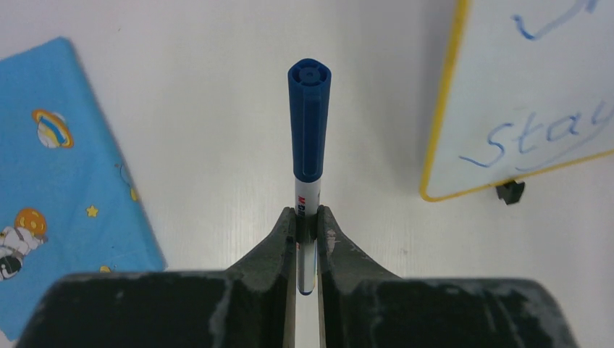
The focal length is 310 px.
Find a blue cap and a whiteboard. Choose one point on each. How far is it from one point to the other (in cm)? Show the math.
Blue cap: pixel (310, 76), depth: about 8.7 cm
Whiteboard: pixel (525, 108), depth: about 23.9 cm
Difference across the image: about 16.7 cm
Depth difference = 23.9 - 8.7 = 15.2 cm
Straight-line distance = sqrt(difference across the image^2 + depth difference^2) = sqrt(16.7^2 + 15.2^2) = 22.6 cm
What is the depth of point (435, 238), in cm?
34.3
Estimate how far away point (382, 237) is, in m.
0.343
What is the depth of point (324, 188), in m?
0.345
